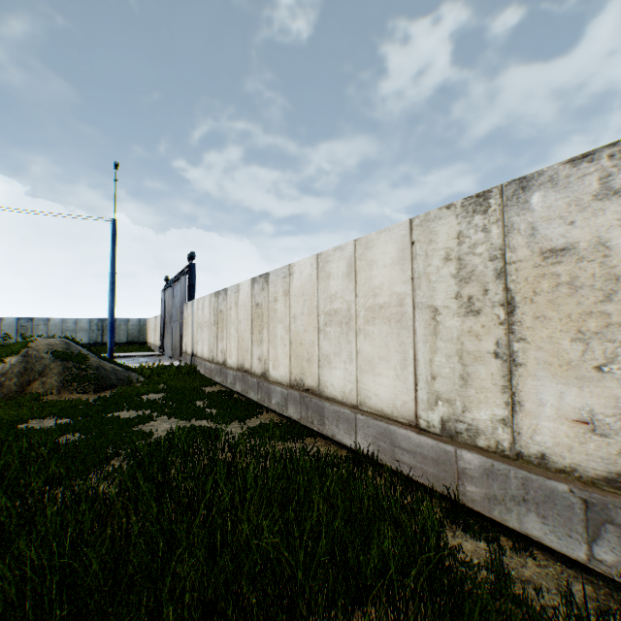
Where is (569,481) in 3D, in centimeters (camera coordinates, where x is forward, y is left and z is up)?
(283, -236, -156)

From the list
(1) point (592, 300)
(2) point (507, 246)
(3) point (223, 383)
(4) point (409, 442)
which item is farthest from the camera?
(3) point (223, 383)

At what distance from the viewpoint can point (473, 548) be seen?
10.3 feet

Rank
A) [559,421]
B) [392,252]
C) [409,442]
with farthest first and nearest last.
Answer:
[392,252], [409,442], [559,421]

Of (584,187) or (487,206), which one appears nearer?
(584,187)

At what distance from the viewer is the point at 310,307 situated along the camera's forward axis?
262 inches

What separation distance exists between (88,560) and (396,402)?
380 cm

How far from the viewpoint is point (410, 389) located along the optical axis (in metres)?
4.38

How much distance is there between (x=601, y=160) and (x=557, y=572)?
371cm

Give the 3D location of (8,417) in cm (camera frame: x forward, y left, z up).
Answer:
(741, 722, -256)

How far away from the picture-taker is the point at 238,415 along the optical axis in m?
7.68

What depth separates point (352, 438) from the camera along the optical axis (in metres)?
5.34

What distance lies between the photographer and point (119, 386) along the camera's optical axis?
1176cm

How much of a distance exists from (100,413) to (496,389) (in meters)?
9.01

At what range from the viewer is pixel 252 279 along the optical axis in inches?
374

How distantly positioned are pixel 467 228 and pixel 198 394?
9.27m

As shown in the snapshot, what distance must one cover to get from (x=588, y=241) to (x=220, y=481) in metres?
4.64

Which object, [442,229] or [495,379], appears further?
[442,229]

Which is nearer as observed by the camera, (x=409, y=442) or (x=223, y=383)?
(x=409, y=442)

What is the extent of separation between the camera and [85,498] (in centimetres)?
366

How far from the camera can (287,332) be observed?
296 inches

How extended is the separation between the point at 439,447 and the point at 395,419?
77cm

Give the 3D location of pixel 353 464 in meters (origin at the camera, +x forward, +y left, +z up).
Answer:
(4.42, -0.61, -2.19)
